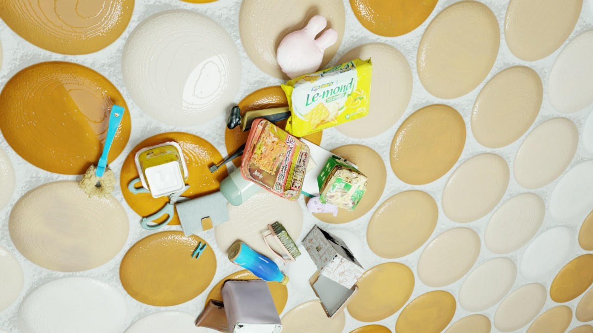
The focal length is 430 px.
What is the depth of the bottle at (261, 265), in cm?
127.4
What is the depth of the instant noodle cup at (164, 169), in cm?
101.2
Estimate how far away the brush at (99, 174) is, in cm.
99.7
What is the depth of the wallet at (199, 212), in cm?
114.7
